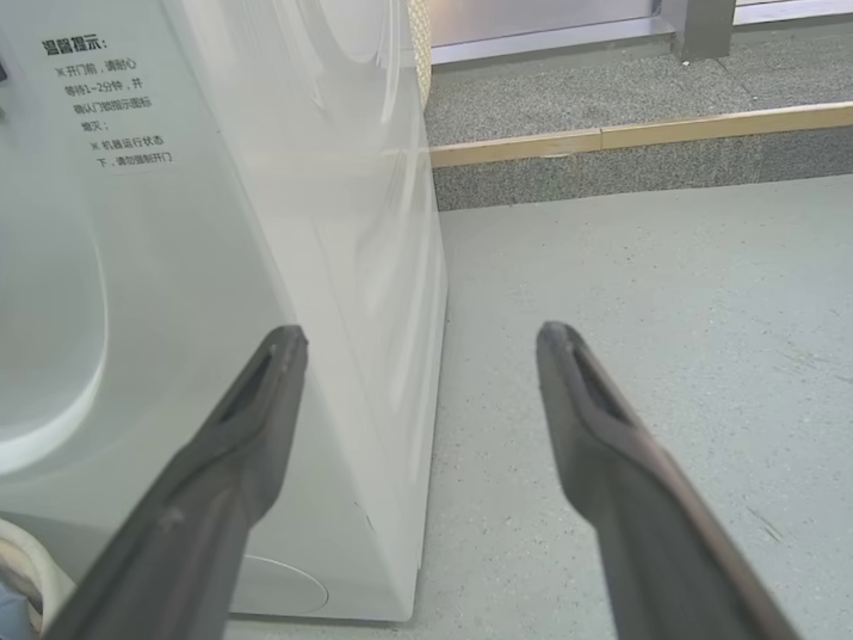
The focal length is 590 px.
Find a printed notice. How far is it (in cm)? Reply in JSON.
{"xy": [98, 75], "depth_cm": 19.5}
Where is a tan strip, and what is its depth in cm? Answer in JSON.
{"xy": [851, 114], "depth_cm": 82.8}
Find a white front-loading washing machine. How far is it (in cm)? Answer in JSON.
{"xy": [56, 28], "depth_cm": 18.6}
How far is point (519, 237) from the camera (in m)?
0.89
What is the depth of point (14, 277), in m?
0.28
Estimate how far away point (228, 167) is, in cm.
21.4
